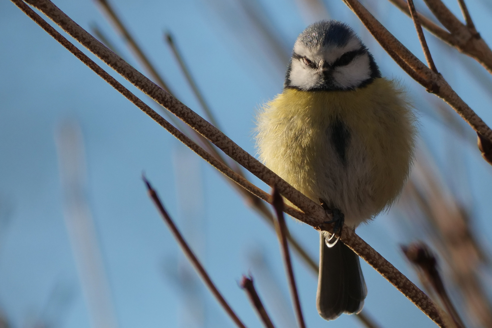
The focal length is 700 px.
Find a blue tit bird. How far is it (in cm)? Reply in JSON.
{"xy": [339, 145], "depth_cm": 25.1}
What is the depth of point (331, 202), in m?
0.265
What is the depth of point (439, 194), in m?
0.222
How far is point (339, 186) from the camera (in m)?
0.261
